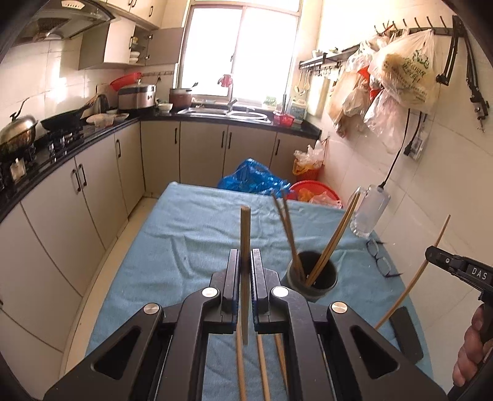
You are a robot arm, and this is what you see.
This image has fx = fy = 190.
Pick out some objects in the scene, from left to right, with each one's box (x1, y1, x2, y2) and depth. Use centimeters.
red plastic basket: [110, 72, 142, 92]; 119.5 cm
silver rice cooker: [118, 80, 156, 110]; 109.7 cm
brown cooking pot: [169, 88, 192, 110]; 145.0 cm
blue plastic bag: [218, 159, 291, 197]; 93.8 cm
red plastic basket: [288, 180, 340, 201]; 99.6 cm
white plastic bag: [294, 140, 324, 170]; 118.6 cm
white plastic bag: [343, 77, 370, 117]; 72.5 cm
white plastic bag: [363, 89, 407, 154]; 53.0 cm
eyeglasses: [366, 239, 402, 278]; 41.1 cm

